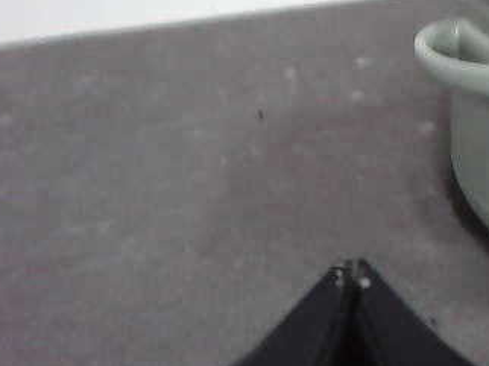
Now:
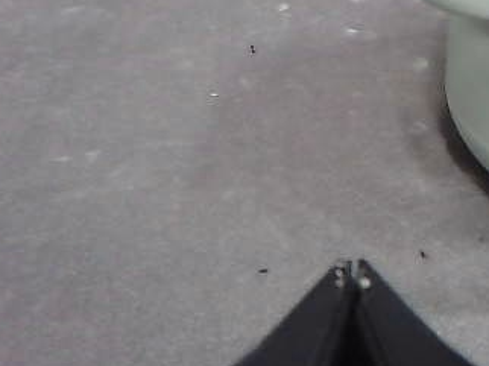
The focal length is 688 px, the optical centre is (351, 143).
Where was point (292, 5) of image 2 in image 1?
[299, 70]
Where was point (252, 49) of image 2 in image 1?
[261, 115]
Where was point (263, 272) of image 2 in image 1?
hidden
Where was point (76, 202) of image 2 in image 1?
[89, 274]
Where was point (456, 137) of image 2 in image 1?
[463, 202]
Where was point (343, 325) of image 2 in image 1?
on the gripper
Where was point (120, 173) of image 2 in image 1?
[132, 244]
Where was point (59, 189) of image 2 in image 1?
[72, 261]
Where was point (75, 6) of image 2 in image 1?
[87, 76]
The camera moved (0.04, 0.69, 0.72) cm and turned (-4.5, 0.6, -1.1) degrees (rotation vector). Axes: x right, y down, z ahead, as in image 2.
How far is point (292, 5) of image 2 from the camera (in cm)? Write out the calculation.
Same point in image 1: (299, 70)
Lens distortion: small
Corrected for the turn = (299, 70) rotated by (4.5, -0.6, 1.1) degrees = (293, 14)
Disparity in y = 14 − 5 = 9 px, too small to triangulate
Depth by eye ≈ 59.7 cm
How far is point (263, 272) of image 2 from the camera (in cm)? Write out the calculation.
Same point in image 1: hidden, so can't triangulate
Depth by eye ≈ 30.9 cm
